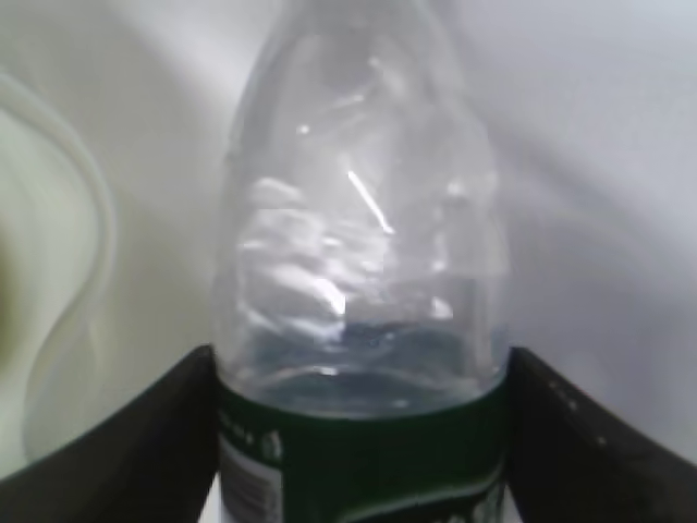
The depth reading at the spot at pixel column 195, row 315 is 15cm.
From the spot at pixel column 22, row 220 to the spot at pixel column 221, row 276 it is 6cm.
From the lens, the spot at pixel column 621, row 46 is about 12cm away.
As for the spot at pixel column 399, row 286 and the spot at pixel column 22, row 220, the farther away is the spot at pixel column 22, row 220.
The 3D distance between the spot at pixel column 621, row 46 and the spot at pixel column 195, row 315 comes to 13cm.
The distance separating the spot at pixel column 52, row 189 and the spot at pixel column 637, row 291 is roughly 16cm.
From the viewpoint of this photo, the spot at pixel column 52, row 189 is 16cm away.
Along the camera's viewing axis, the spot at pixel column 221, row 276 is 15cm out.
